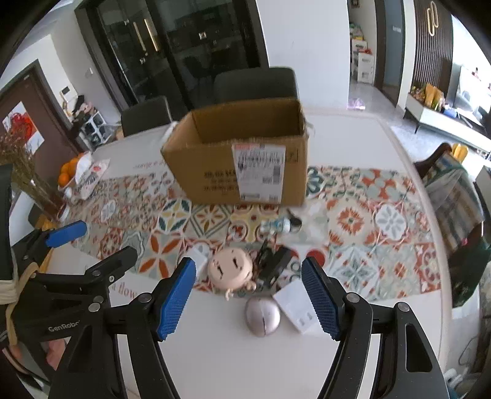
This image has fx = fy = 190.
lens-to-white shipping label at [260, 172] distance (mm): 276
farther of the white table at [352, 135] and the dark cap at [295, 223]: white table
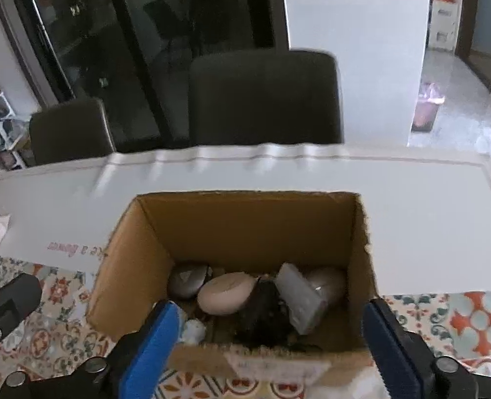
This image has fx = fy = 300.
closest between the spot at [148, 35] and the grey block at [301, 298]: grey block at [301, 298]
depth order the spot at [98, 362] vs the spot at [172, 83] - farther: spot at [172, 83]
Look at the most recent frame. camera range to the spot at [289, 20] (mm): 1057
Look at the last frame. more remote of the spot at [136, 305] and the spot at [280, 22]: spot at [280, 22]
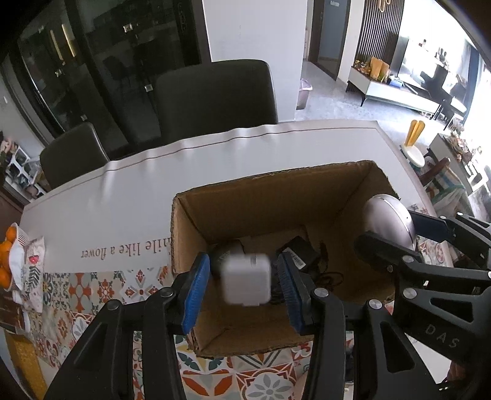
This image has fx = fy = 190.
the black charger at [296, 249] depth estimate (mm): 247
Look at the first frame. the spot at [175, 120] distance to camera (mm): 1664
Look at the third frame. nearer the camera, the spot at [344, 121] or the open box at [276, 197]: open box at [276, 197]
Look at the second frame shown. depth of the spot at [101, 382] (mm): 69
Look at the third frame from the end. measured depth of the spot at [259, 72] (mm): 613
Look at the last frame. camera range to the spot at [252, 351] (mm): 104
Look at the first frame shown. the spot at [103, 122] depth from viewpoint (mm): 1462
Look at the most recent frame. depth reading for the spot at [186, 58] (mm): 850
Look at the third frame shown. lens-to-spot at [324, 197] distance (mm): 220
